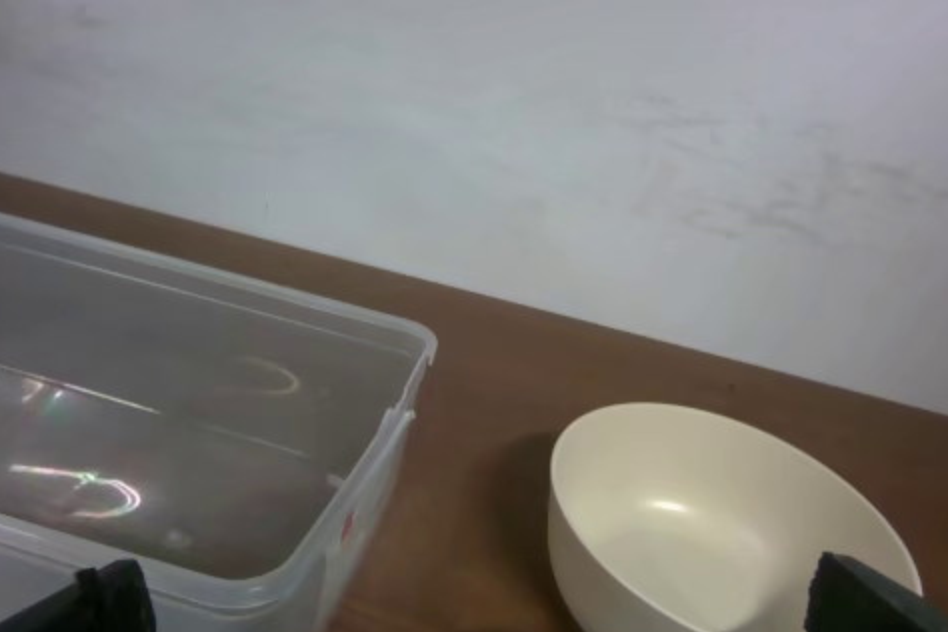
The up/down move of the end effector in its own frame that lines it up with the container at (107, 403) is 4.6 inches down.
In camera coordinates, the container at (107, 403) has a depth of 15.5 inches.
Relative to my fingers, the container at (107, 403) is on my left.
